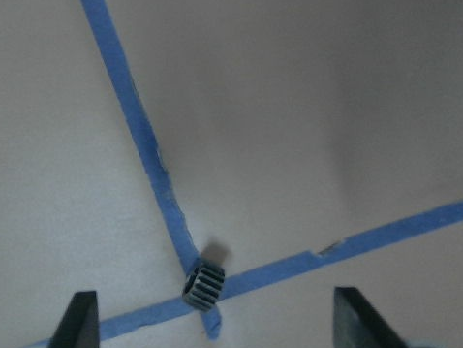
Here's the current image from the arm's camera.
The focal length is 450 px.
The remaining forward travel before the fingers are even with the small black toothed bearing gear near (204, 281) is 4.8 centimetres.
